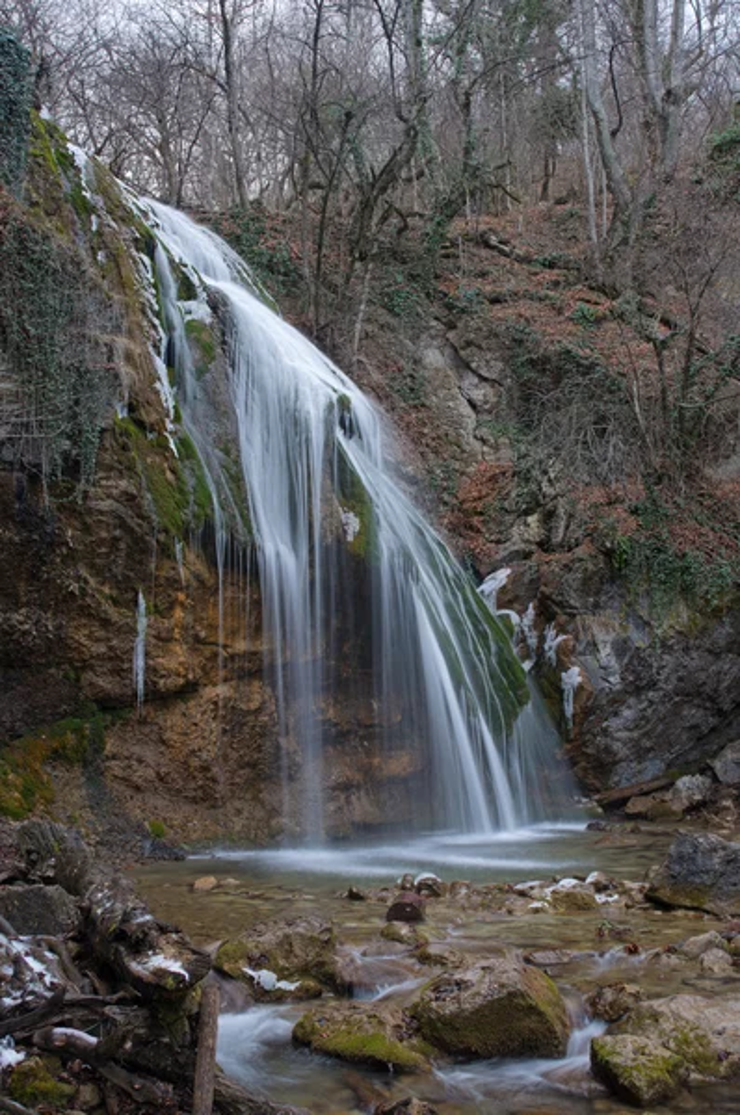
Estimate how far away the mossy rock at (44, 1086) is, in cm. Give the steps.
Opposite edges: (9, 1070), (71, 1104)
Real span ≈ 23.0 cm
Span in pixels = √((71 − 9)² + (1104 − 1070)²) = 71 px
Focal length ≈ 920 px
Distance = focal length × real span ÷ span in pixels = 920 × 23.0 ÷ 71 = 298.0 cm
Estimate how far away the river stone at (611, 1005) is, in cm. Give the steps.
Opposite edges: (586, 999), (643, 999)
Real span ≈ 26.7 cm
Span in pixels = 643 − 586 = 57 px
Distance = focal length × real span ÷ span in pixels = 920 × 26.7 ÷ 57 = 430.9 cm
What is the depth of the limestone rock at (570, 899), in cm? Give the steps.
Opposite edges: (549, 903), (597, 902)
Real span ≈ 33.7 cm
Span in pixels = √((597 − 549)² + (903 − 902)²) = 48 px
Distance = focal length × real span ÷ span in pixels = 920 × 33.7 ÷ 48 = 645.9 cm
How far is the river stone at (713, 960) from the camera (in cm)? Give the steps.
Opposite edges: (698, 961), (732, 961)
Real span ≈ 18.1 cm
Span in pixels = 732 − 698 = 34 px
Distance = focal length × real span ÷ span in pixels = 920 × 18.1 ÷ 34 = 489.8 cm
